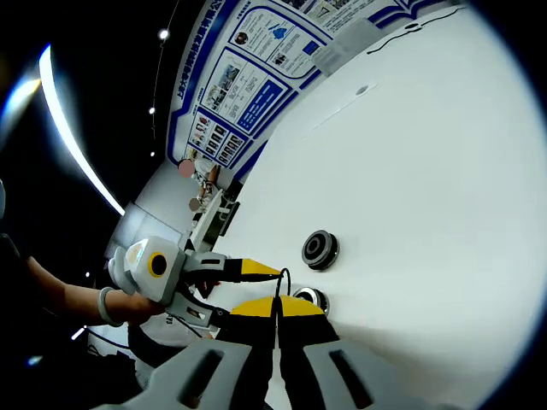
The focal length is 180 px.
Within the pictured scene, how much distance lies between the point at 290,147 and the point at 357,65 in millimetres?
466

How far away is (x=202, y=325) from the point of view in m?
0.16

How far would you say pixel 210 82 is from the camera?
1.99 meters

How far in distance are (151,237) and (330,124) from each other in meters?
0.43

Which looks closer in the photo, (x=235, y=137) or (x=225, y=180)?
(x=225, y=180)

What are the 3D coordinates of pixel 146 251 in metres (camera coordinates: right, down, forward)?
(-0.136, 0.042, 0.150)

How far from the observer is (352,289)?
0.14m

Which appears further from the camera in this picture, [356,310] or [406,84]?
[406,84]

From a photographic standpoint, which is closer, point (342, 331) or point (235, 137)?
point (342, 331)

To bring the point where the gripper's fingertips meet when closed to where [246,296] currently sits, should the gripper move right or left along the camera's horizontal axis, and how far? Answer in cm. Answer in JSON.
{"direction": "left", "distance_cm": 5.7}

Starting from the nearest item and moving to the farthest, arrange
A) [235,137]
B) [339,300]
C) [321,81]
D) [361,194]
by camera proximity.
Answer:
[339,300] < [361,194] < [321,81] < [235,137]

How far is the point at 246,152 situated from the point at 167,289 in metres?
3.24

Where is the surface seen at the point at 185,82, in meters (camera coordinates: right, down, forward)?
(-1.425, -2.020, 2.030)

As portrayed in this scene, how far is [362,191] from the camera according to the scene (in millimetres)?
196

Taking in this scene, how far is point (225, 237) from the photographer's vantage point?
0.64 metres

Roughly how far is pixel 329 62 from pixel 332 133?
735 millimetres

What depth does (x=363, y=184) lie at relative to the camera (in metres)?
0.20

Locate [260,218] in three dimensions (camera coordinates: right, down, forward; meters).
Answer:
(-0.040, 0.017, 0.435)

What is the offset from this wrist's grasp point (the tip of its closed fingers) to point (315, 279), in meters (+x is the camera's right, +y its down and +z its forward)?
(0.039, 0.014, 0.061)

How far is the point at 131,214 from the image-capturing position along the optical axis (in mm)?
3580

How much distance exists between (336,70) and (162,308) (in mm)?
1146

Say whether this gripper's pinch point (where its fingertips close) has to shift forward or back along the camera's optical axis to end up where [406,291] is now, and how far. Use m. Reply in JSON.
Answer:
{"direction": "back", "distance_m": 0.027}

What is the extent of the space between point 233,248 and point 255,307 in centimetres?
41.2

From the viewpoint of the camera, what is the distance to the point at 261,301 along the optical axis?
0.09 metres

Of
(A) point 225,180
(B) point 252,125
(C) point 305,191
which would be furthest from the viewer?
(B) point 252,125

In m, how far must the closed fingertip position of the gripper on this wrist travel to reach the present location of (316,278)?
0.07

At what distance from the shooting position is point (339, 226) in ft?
0.66
